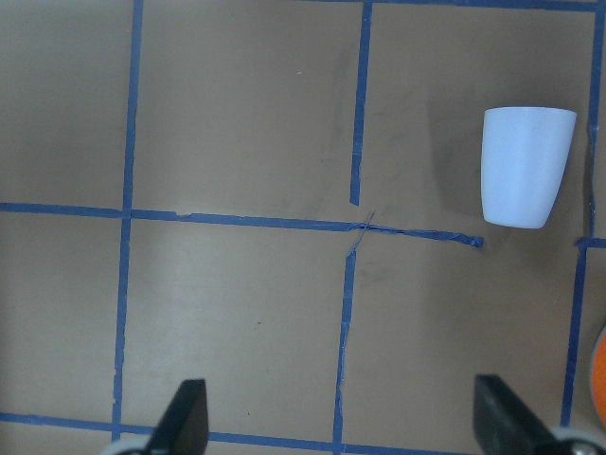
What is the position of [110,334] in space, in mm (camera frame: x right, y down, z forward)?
(-214, 116, 484)

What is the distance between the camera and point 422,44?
0.45 meters

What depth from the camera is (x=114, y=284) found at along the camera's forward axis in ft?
1.58

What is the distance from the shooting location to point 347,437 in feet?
1.56

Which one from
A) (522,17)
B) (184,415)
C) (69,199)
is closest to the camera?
(184,415)

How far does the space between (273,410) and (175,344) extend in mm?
129

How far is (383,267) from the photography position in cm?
46.6

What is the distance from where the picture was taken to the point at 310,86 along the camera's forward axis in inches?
18.16

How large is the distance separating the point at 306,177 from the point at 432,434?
1.004 feet

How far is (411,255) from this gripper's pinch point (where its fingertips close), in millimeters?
321

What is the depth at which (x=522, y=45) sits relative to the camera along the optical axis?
17.67 inches

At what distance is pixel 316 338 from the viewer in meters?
0.47

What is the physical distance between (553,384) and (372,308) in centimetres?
20.6

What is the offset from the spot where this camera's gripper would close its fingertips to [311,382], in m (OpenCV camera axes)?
(-0.004, 0.108, 0.315)

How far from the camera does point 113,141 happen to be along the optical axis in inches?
18.69

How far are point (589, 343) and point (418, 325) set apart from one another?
17.8 cm

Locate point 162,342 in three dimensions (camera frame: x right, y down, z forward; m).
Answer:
(-0.155, 0.124, 0.482)

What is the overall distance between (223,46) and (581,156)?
390mm

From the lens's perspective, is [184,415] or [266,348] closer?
[184,415]

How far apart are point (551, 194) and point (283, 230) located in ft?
0.85

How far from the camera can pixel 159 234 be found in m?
0.48

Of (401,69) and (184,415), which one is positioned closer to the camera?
(184,415)

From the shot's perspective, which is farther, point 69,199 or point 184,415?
point 69,199

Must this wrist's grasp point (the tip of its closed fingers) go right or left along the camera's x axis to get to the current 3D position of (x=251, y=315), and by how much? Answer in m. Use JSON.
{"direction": "left", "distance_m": 0.069}

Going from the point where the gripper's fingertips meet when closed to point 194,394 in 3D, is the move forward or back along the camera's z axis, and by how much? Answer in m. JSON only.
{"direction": "back", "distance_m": 0.027}

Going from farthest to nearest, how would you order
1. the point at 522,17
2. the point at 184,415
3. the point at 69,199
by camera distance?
the point at 69,199
the point at 522,17
the point at 184,415

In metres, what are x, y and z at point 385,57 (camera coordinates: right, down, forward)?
(0.085, -0.178, 0.456)
